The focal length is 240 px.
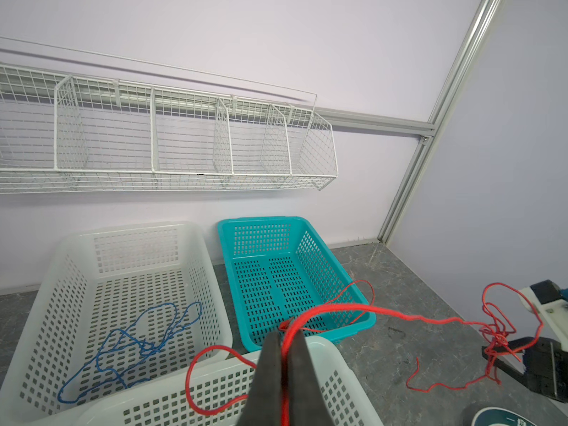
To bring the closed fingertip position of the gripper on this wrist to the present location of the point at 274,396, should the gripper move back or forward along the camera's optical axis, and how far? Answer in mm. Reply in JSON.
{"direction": "back", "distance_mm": 31}

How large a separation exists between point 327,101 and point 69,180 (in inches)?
20.42

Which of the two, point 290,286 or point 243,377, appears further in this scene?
point 290,286

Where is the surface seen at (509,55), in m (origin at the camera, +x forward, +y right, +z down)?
(0.601, 0.559, -0.367)

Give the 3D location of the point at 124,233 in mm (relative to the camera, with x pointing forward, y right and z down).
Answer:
(526, -357, 42)

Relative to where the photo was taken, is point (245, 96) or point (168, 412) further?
point (245, 96)

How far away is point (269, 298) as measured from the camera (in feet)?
1.89

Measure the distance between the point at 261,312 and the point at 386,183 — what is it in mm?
574

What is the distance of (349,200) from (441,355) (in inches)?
17.25

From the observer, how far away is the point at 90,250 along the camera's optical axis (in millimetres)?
503

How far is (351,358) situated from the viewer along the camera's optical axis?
50.0 centimetres

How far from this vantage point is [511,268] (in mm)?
611

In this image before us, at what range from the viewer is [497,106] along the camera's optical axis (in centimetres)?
62.6

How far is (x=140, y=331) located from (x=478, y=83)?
992mm

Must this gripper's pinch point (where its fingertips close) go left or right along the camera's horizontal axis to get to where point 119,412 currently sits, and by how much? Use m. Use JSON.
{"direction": "left", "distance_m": 0.189}

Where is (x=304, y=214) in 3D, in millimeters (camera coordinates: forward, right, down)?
(743, 62, 5)

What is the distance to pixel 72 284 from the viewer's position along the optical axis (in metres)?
0.45

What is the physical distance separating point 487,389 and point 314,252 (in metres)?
0.43

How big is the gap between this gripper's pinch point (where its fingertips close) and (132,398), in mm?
304

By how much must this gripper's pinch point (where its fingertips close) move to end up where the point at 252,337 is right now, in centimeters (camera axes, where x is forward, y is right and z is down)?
(39.3, -6.1, 18.6)

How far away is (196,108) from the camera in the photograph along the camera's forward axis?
446 mm

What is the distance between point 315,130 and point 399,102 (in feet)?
0.95

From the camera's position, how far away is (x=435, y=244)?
2.549 feet

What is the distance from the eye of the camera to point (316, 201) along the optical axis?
0.74 meters

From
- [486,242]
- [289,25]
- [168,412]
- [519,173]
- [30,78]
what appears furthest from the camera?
[486,242]

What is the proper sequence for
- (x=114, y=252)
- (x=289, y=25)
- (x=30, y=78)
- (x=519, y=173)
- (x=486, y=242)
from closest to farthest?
(x=30, y=78) → (x=289, y=25) → (x=114, y=252) → (x=519, y=173) → (x=486, y=242)
